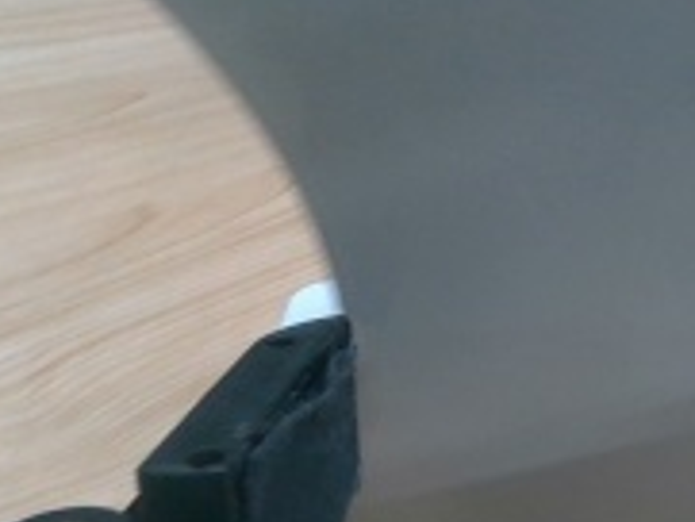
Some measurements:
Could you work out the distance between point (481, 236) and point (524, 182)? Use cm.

0.8cm

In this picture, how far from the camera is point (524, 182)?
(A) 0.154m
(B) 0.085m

(B) 0.085m

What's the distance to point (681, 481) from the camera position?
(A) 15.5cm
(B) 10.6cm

(B) 10.6cm

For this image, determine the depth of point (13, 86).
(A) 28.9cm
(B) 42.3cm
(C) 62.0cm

(A) 28.9cm

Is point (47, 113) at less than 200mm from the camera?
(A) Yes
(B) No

(B) No

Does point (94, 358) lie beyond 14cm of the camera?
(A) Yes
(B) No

(A) Yes

